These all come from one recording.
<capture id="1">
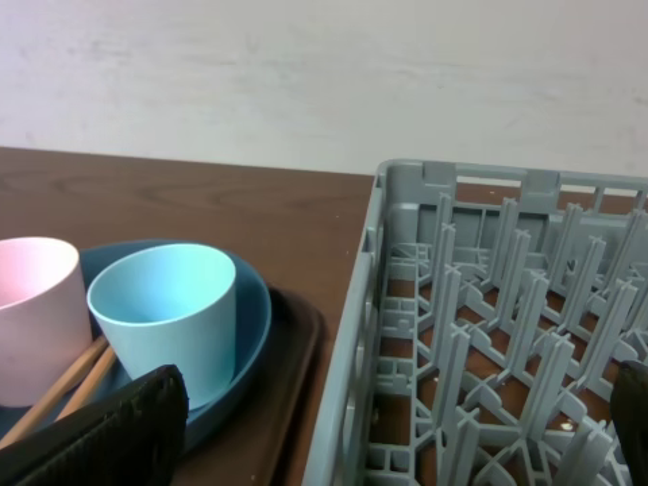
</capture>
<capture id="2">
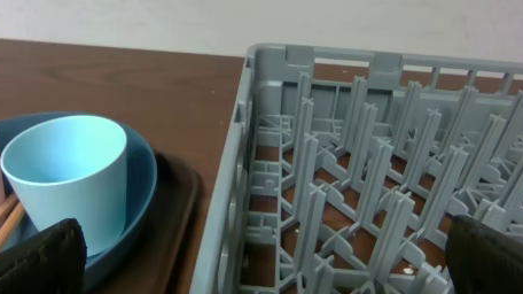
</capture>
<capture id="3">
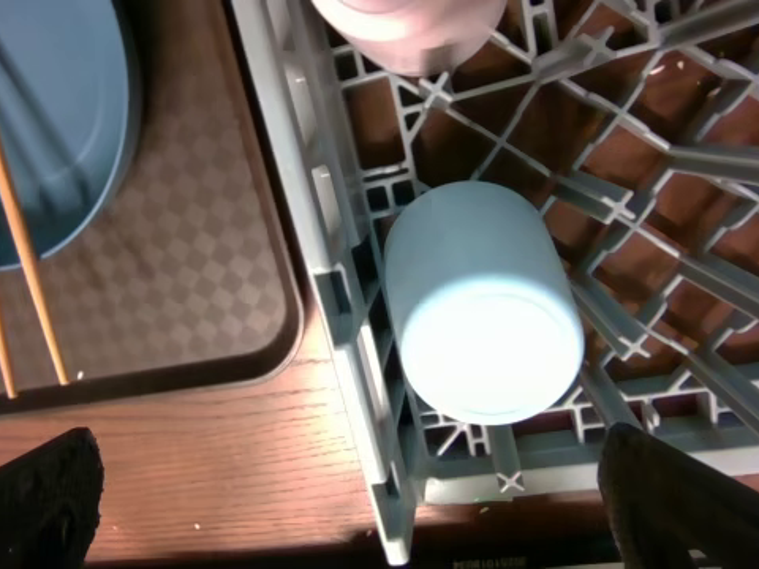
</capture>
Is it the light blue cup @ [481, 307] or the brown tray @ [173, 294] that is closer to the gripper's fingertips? light blue cup
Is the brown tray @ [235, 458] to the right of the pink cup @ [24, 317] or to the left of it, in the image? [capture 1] right
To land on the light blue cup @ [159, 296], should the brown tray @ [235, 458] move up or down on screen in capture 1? up
